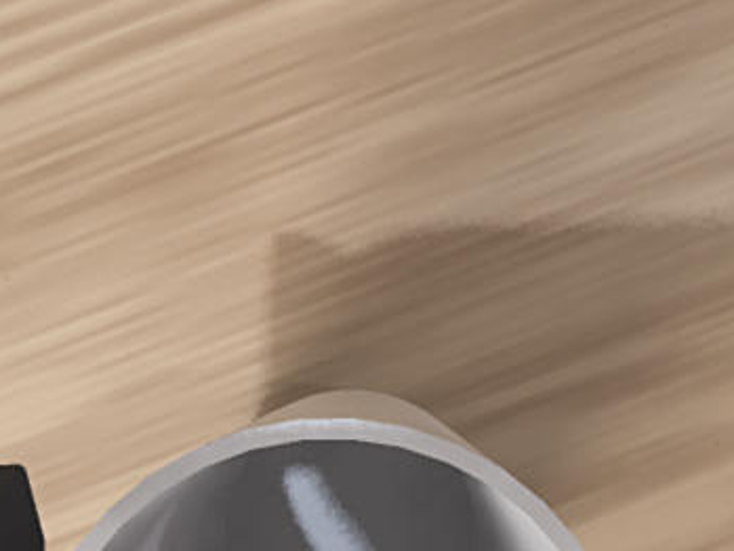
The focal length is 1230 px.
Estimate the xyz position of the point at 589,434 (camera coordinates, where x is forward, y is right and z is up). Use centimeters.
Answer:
(28.3, 5.2, -3.7)

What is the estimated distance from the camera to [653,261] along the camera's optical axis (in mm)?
280

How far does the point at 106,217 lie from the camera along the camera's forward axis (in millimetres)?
281

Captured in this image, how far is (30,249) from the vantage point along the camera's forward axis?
11.11 inches

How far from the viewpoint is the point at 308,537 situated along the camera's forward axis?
282mm

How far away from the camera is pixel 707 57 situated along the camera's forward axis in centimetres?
27.6

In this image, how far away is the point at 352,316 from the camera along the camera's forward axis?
0.28 m

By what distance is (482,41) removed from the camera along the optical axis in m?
0.28

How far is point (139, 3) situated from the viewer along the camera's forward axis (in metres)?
0.28

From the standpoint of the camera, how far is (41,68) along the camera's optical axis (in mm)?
279
